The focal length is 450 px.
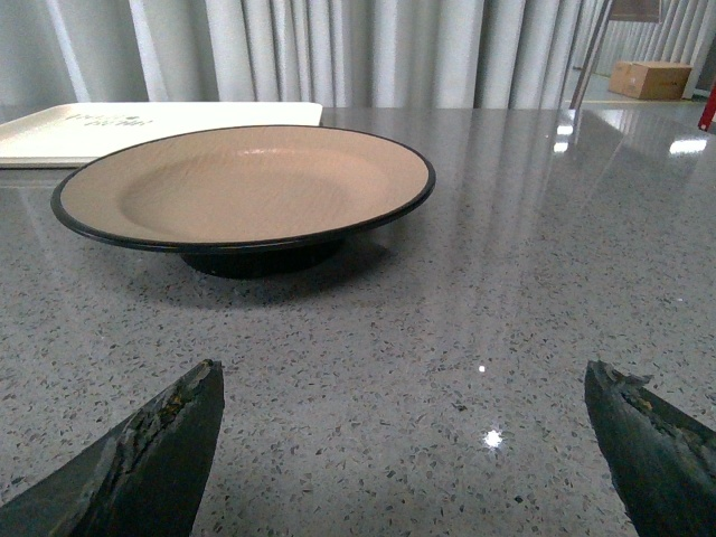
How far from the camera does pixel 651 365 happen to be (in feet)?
0.64

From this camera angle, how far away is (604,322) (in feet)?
0.72

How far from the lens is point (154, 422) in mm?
75

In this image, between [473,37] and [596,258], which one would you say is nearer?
[596,258]

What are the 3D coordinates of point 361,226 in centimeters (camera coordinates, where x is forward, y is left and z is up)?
(21.7, -0.2, 2.3)

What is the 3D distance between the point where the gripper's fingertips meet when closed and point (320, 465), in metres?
0.07

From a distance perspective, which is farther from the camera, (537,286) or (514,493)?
(537,286)

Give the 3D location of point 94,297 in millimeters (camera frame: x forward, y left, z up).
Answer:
(239, 142, -13)

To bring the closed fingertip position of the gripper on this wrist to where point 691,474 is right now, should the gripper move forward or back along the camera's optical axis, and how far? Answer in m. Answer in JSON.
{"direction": "back", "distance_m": 0.029}

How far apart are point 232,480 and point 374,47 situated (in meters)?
0.67

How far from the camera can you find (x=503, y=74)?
2.209ft

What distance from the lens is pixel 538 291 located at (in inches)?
9.68

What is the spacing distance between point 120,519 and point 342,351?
0.14 metres

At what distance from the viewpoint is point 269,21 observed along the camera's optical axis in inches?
26.40

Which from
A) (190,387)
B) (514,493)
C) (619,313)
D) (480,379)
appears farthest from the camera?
(619,313)

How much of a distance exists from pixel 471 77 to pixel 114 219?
1.977 feet

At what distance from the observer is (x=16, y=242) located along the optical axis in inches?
11.62

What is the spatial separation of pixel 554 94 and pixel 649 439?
0.72 m

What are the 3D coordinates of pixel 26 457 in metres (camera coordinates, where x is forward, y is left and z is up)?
(0.153, 0.115, -0.064)

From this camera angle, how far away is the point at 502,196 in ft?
1.22

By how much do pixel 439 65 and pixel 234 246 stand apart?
60.4cm

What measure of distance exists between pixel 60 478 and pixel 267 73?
28.86 inches

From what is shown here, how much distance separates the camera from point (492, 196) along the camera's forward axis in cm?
37.2

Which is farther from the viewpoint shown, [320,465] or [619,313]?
[619,313]

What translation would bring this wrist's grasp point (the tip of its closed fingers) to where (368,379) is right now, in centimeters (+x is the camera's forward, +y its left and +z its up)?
(8.5, 0.4, -2.2)

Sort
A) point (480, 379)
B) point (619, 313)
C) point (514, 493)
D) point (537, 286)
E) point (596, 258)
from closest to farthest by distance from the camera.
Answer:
1. point (514, 493)
2. point (480, 379)
3. point (619, 313)
4. point (537, 286)
5. point (596, 258)

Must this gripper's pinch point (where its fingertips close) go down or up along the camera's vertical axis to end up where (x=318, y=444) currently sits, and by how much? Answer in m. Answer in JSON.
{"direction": "down", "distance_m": 0.038}
